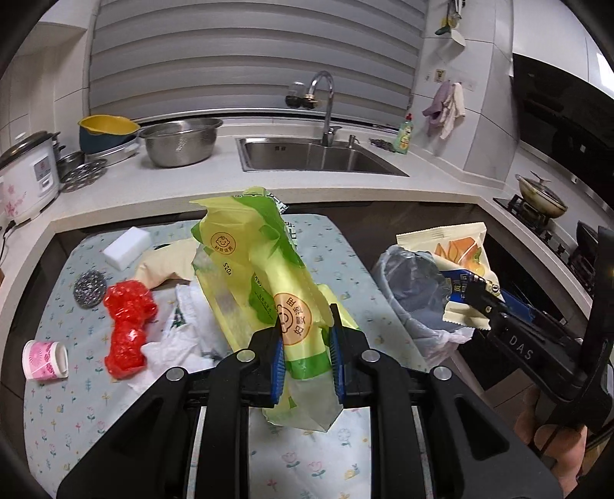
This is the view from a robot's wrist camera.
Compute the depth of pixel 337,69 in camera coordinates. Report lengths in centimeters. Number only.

88.0

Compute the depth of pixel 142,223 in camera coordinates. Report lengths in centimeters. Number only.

45.4

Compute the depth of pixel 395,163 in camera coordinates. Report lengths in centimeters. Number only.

88.9

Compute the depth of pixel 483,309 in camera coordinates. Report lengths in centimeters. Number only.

14.8

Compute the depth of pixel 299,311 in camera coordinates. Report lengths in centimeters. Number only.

10.2

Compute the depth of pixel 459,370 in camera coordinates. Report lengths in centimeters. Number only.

98.1

